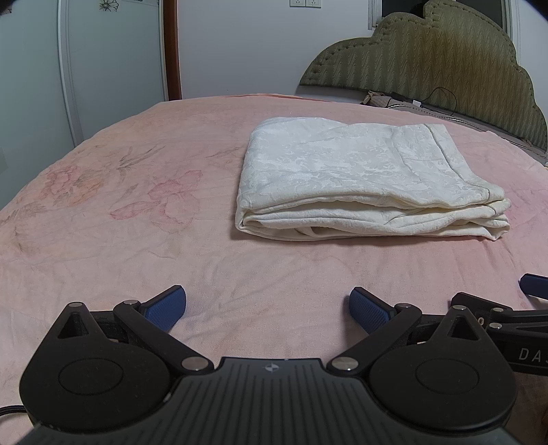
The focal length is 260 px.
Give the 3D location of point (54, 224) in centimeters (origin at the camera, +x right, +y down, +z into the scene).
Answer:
(-21.4, -0.5, 18.4)

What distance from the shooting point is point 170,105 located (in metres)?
0.553

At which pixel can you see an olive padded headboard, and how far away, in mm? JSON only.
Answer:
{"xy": [428, 58], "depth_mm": 986}

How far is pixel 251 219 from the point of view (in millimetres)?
168

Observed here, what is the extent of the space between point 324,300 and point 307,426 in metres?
0.105

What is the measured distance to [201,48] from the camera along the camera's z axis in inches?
45.31

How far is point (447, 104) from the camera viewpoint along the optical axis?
3.667 ft

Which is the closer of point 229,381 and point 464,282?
point 229,381

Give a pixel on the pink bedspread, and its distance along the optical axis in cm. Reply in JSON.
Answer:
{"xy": [137, 212], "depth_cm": 20.2}

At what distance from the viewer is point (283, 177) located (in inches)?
7.12

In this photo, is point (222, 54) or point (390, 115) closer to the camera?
point (390, 115)

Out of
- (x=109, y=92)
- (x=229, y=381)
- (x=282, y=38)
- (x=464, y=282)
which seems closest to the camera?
(x=229, y=381)

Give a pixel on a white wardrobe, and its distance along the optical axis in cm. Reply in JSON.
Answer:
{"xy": [86, 68], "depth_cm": 59.3}

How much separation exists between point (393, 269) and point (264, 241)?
9.3 centimetres

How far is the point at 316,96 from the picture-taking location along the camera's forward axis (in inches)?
50.78

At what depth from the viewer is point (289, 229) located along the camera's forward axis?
0.595 ft

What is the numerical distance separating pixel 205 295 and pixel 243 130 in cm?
30.9

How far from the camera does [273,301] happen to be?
0.141 meters

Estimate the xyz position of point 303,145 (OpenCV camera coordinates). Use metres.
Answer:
(0.034, -0.089, 0.262)

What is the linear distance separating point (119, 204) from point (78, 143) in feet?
2.379
